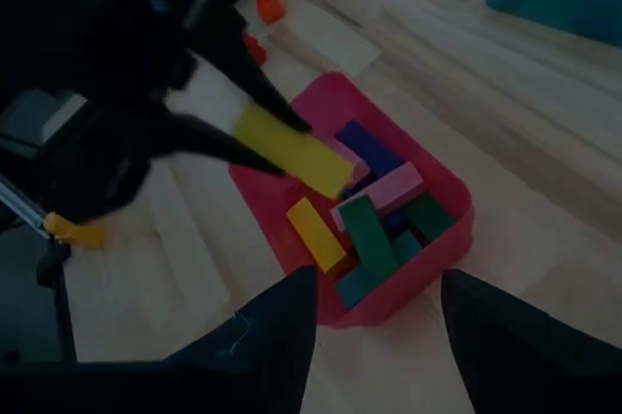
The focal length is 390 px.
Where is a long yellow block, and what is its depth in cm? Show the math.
Location: (292, 145)
Opposite edges: (240, 115), (346, 185)
Size in pixels = sqrt((346 - 240)**2 + (185 - 115)**2) = 127 px
Real size ~ 7.2 cm
Distance = focal length * real size / size in pixels = 390 * 7.2 / 127 = 22.1 cm
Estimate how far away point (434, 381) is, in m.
0.26
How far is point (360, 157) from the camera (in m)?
0.32
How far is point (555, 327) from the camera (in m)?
0.07
